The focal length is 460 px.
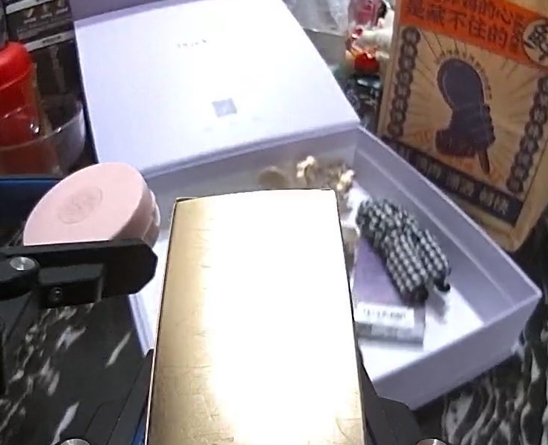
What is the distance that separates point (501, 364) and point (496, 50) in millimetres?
217

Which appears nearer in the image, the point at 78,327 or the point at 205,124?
the point at 78,327

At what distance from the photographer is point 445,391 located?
0.835 ft

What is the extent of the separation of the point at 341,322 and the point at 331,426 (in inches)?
0.92

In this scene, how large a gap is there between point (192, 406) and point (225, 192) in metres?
0.299

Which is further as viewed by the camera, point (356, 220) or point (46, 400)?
point (356, 220)

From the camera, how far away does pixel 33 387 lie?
10.24 inches

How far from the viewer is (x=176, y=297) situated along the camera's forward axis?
0.339 feet

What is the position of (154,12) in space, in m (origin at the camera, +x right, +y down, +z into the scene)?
(-0.122, -0.220, 0.429)

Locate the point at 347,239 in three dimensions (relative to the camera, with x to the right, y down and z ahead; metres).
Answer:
(0.054, 0.012, 0.334)

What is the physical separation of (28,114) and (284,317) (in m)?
0.354

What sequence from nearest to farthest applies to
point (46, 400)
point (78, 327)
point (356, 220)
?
point (46, 400)
point (78, 327)
point (356, 220)

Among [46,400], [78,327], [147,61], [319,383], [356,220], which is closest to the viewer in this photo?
[319,383]

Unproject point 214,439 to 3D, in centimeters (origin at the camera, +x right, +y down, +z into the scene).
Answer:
(-1.1, 4.3, 8.2)

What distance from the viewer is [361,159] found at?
40.3 centimetres

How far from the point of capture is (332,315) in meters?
0.098

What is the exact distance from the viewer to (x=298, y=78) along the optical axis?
40.6 cm

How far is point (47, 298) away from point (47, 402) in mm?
188

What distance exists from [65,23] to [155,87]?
0.157 meters

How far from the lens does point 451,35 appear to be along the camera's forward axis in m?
0.305

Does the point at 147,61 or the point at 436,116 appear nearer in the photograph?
the point at 436,116

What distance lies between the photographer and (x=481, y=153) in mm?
328

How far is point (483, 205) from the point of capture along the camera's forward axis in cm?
34.7
